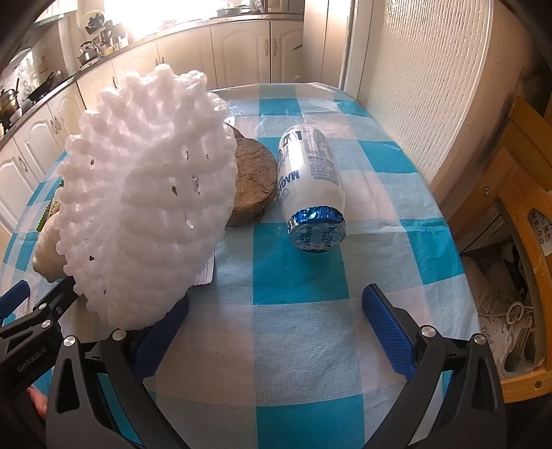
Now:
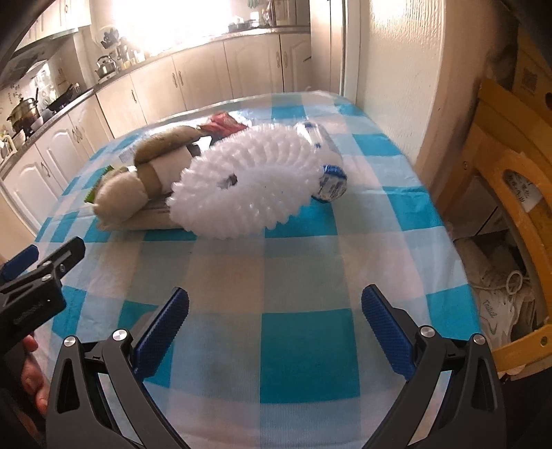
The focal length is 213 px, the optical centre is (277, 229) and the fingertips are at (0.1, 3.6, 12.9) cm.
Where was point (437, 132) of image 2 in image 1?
[461, 150]
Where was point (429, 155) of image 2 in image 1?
[447, 173]
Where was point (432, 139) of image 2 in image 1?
[454, 156]
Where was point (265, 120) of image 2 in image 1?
[252, 117]
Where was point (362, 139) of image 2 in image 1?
[370, 147]
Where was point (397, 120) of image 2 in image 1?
[411, 127]
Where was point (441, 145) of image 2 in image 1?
[461, 164]
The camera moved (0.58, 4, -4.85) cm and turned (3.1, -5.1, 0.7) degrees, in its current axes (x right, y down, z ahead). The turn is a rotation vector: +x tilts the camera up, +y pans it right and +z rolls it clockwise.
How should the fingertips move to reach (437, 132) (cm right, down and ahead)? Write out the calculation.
In image 1: (461, 150)
Lens distortion: too large to triangulate
Depth ≈ 17.8 cm
Right of the camera ≈ 19.0 cm
Down from the camera ≈ -11.4 cm
From the fingertips = (right, down, depth) - fingertips = (19.0, -11.4, 17.8) - (0.1, 3.6, 12.9) = (18.9, -15.0, 4.9) cm
Would closing now pinch that exact spot? no
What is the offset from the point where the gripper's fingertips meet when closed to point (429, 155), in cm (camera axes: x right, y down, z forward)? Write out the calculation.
In image 1: (447, 173)
Lens distortion: too large to triangulate
Depth ≈ 20.2 cm
Right of the camera ≈ 18.8 cm
Down from the camera ≈ -9.2 cm
From the fingertips = (right, down, depth) - fingertips = (18.8, -9.2, 20.2) - (0.1, 3.6, 12.9) = (18.7, -12.8, 7.3) cm
Would closing now pinch that exact spot? no
